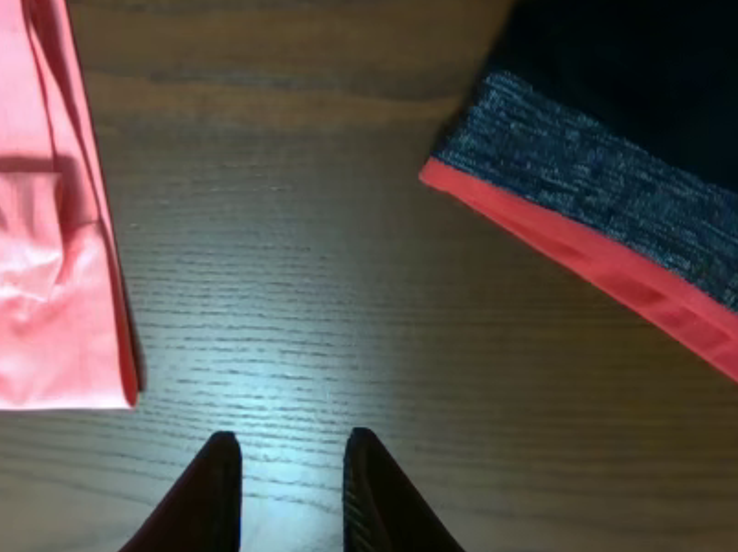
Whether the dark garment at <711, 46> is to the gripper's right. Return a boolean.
True
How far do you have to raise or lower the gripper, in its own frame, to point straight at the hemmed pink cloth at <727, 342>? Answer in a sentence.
The up/down offset of the hemmed pink cloth at <727, 342> from the tool axis, in the tool frame, is 4.9 cm down.
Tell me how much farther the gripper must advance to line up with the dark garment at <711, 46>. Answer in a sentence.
Ignoring sideways offset, the dark garment at <711, 46> is ahead of the fingertips along the gripper's axis by 11.6 cm.
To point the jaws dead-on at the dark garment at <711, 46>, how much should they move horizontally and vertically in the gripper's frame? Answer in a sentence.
To center the dark garment at <711, 46> on the tool axis, the gripper moves 12.5 cm to the right and 5.5 cm up.
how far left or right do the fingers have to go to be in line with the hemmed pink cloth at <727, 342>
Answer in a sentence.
The TCP must translate sideways to align with the hemmed pink cloth at <727, 342>, by 16.2 cm to the right.
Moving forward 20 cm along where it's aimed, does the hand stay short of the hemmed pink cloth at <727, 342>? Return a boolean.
False
